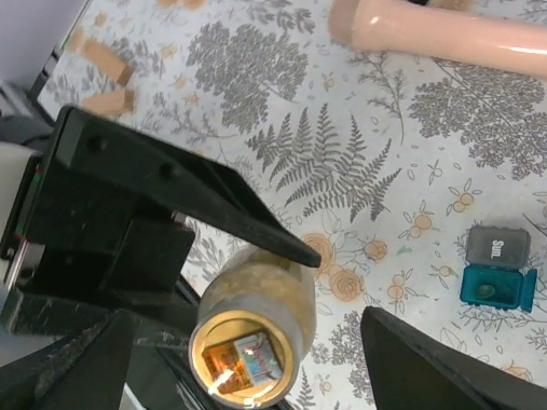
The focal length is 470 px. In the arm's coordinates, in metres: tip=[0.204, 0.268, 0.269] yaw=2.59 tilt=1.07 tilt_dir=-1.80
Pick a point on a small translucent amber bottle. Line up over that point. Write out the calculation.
Small translucent amber bottle: pixel (251, 340)
Spot straight below the gripper: (268, 313)
Offset right in the image ≈ -0.005 m
Offset up in the image ≈ -0.009 m
Image right, in the arm's axes = (cos(yaw), sin(yaw)) = (cos(2.59), sin(2.59)) = (-0.852, 0.524)
Image up, in the arm's axes = (-sin(yaw), cos(yaw)) = (-0.524, -0.852)
Move = offset right · image right + offset up · image up = -0.005 · (-0.852, 0.524) + (-0.009) · (-0.524, -0.852) = (0.009, 0.005) m
Target = tip + move = (0.204, 0.268) + (0.009, 0.005) = (0.213, 0.273) m
Length of the move = √(0.009² + 0.005²) = 0.010 m
Lined up before moving (within 0.02 m)? 0.010 < 0.02, so yes
